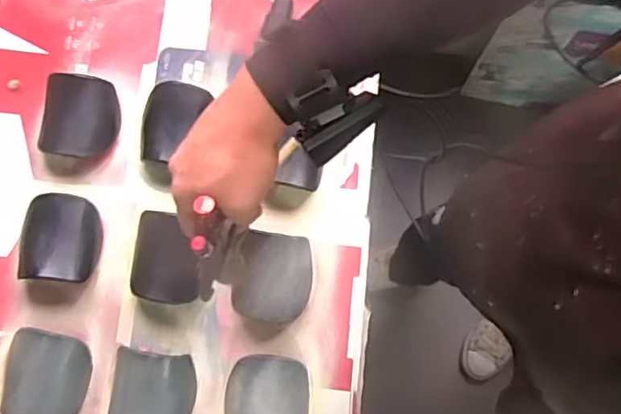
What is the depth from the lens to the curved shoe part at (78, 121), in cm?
69.3
